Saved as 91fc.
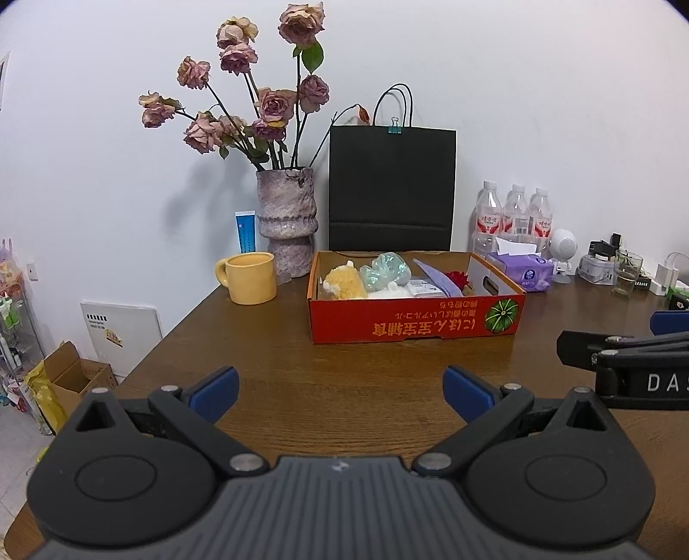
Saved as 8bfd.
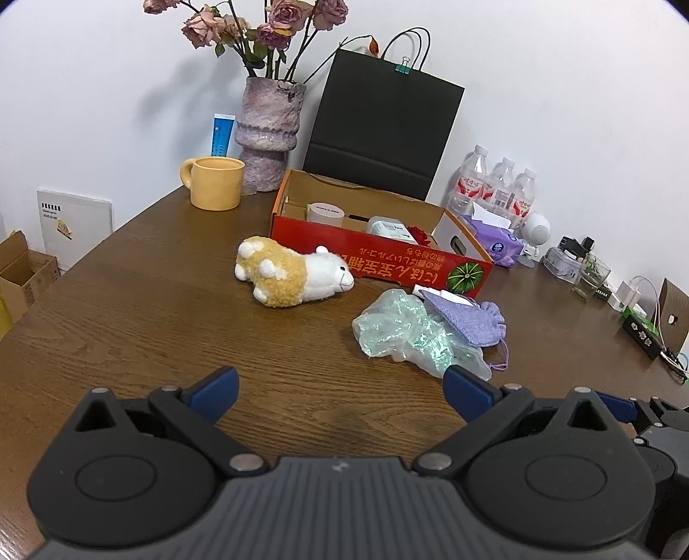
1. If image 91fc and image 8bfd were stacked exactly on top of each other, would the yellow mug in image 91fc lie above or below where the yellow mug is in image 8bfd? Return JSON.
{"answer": "below"}
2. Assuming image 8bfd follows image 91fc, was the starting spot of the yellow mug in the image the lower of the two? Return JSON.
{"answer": "yes"}
